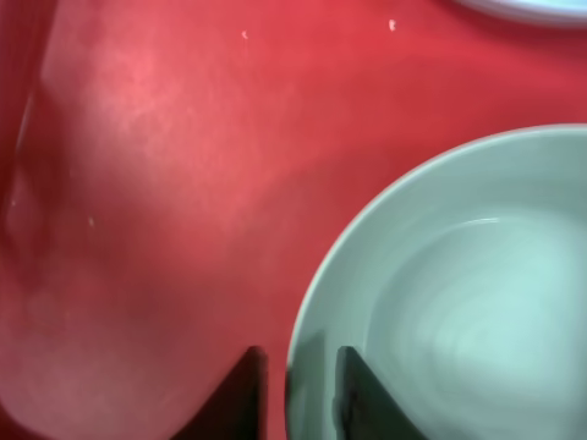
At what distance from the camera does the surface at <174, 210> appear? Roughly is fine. Close to 15 cm.
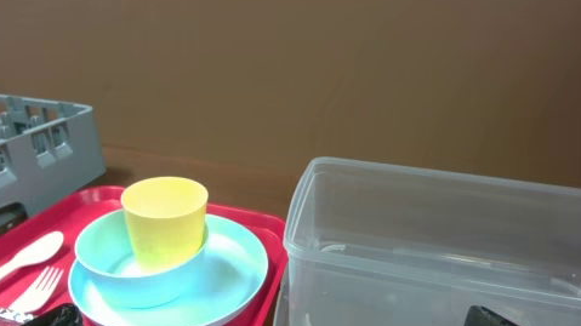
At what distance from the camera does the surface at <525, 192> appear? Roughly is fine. Close to 40 cm.
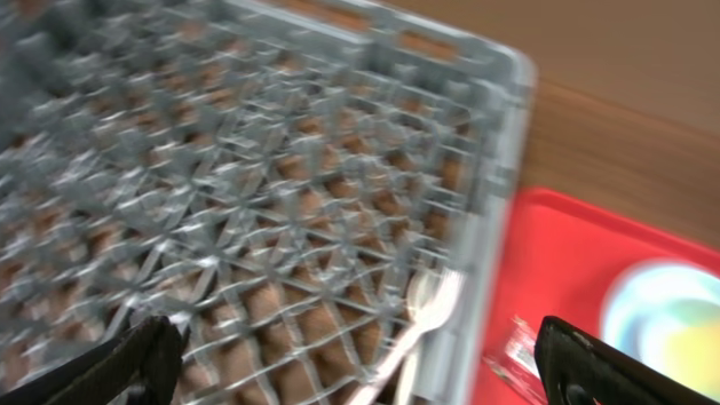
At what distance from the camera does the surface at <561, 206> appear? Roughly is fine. Close to 41 cm.
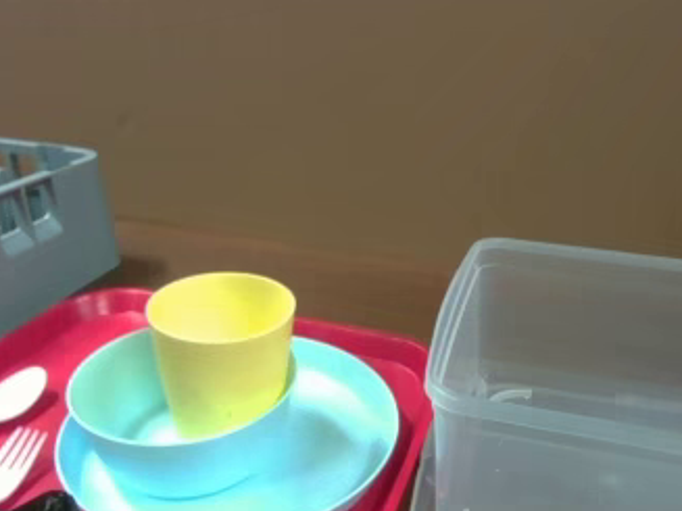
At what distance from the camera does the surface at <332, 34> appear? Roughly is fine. Close to 59 cm.
